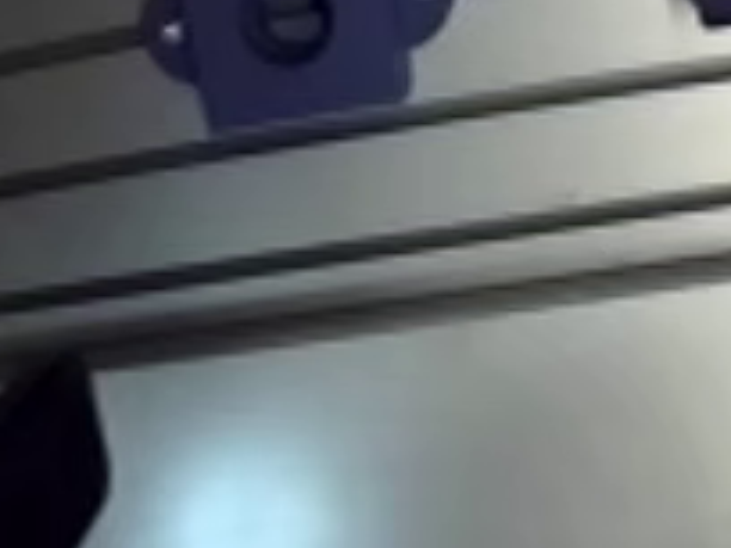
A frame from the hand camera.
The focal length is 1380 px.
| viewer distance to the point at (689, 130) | 499mm |
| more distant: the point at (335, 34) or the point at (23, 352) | the point at (23, 352) |
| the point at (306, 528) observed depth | 584mm |
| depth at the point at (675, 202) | 517mm |
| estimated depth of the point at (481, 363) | 540mm |
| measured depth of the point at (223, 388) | 562mm |
